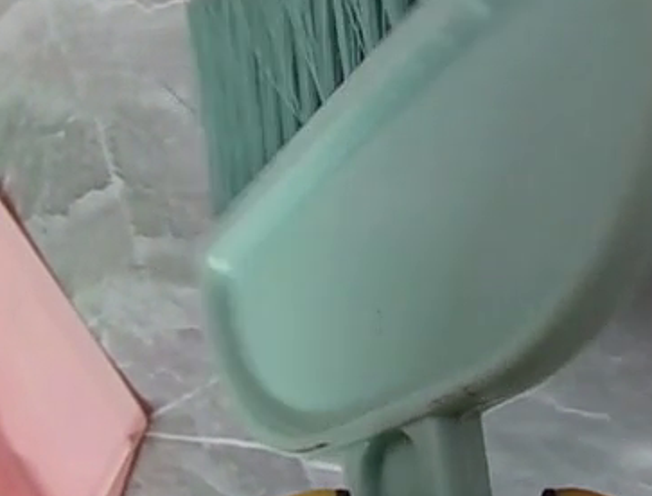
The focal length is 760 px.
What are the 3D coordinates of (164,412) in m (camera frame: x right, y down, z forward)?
(-0.049, 0.049, 0.219)

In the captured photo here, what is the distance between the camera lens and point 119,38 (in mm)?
208

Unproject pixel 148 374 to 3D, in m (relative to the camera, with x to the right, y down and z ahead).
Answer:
(-0.054, 0.039, 0.221)

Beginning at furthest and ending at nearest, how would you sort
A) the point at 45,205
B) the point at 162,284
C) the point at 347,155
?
the point at 45,205, the point at 162,284, the point at 347,155

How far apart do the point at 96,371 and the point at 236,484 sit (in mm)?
69

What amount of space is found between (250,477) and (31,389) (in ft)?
0.428

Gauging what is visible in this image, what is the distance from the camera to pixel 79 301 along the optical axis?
244 mm

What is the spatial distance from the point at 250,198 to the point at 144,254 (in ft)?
0.231

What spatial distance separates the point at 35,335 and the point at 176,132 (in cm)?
12.4

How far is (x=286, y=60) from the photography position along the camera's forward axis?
0.512ft

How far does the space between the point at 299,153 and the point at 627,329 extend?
0.067 metres

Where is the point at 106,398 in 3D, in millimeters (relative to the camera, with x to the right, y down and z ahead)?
(-73, 51, 240)

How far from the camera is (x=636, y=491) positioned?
0.125 metres

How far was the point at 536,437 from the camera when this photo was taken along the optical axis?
137mm

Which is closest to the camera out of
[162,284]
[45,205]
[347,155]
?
[347,155]

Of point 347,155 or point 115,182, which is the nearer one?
point 347,155

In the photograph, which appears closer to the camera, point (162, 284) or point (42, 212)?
point (162, 284)

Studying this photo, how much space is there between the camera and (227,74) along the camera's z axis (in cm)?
17.4

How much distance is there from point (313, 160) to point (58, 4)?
0.468ft

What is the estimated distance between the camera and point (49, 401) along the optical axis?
273 mm

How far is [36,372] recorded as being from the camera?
276 mm

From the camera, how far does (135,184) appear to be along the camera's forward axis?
21.0 centimetres
